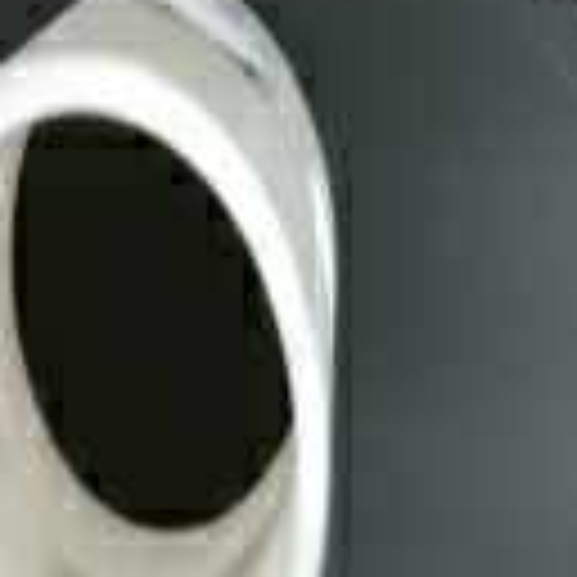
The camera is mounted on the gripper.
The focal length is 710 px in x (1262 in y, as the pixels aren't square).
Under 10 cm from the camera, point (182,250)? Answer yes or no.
No.

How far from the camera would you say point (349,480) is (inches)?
It's 7.8 in away.

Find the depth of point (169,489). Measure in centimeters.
19.4 cm.

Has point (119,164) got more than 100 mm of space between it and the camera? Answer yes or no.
Yes.

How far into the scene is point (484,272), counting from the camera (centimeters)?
It's 19.6 cm away.

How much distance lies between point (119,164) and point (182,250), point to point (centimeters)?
It's about 2.0 cm.

